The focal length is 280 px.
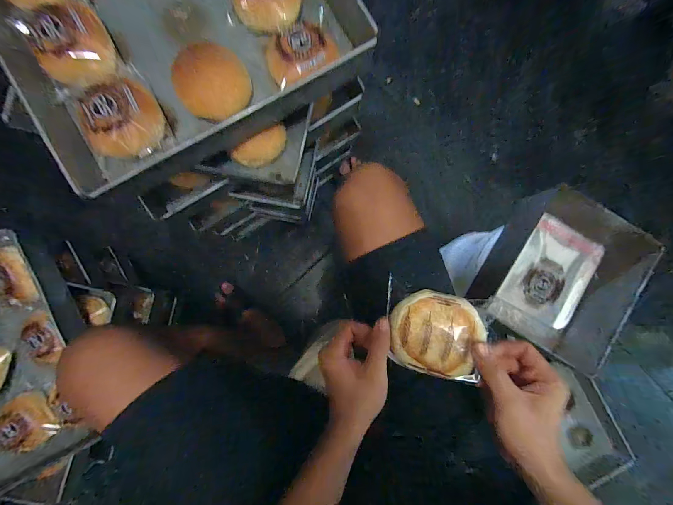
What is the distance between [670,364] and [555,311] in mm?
168

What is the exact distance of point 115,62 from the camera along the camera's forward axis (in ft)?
1.251

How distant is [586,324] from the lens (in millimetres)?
512

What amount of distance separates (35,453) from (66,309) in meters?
0.266

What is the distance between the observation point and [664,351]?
396 millimetres

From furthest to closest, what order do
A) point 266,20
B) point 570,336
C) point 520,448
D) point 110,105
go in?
1. point 570,336
2. point 266,20
3. point 110,105
4. point 520,448

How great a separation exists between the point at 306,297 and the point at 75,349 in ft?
1.795

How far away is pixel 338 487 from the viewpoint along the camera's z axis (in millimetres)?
314

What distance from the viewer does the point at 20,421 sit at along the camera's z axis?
1.643ft

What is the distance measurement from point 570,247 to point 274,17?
2.110 ft

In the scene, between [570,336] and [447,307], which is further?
[570,336]

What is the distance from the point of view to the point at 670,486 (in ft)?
1.262

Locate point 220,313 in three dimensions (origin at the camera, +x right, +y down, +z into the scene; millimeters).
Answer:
(-348, 183, 849)

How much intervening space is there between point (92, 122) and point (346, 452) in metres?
0.492

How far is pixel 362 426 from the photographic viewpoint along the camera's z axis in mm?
321

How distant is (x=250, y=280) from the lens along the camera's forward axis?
0.869 m

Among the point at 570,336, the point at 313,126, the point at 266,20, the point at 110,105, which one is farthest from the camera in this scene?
the point at 570,336

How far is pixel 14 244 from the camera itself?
19.36 inches

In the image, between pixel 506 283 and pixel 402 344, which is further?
pixel 506 283

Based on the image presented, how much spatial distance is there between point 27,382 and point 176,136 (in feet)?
1.760

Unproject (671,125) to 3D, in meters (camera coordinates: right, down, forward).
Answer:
(0.413, -0.156, 0.351)

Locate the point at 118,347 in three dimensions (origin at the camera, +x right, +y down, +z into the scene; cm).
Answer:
(-49.0, 21.4, 63.9)
